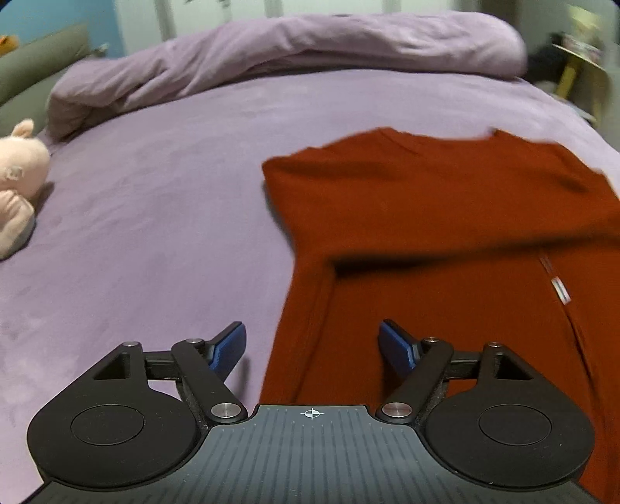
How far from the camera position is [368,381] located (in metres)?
0.146

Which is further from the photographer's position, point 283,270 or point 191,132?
point 191,132

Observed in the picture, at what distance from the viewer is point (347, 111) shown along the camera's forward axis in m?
0.430

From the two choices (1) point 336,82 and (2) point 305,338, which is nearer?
(2) point 305,338

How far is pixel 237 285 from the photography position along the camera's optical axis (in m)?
0.222

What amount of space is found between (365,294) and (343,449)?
5.54 inches

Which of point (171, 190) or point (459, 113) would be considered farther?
point (459, 113)

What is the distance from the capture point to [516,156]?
0.298 m

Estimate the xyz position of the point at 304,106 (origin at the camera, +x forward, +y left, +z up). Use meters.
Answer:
(0.462, 0.012, 0.265)

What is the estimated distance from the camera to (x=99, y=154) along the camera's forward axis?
0.482m

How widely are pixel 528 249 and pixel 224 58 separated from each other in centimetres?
77.4

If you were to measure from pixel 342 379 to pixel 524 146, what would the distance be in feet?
1.327

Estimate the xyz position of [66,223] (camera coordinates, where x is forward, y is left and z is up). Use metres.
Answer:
(0.321, 0.375, 0.051)

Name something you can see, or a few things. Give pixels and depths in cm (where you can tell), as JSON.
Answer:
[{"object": "small tag", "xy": [559, 289], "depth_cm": 16.7}, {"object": "rolled purple blanket", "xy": [291, 58], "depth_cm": 63.2}, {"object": "bed", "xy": [154, 202], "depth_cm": 31.5}, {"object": "pink plush toy", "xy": [17, 182]}, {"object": "red shirt", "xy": [445, 232]}]

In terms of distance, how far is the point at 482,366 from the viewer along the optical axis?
76 mm

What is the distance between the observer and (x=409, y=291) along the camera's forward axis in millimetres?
184

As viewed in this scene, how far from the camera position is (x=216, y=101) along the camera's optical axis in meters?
0.557

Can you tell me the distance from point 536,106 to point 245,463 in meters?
0.779
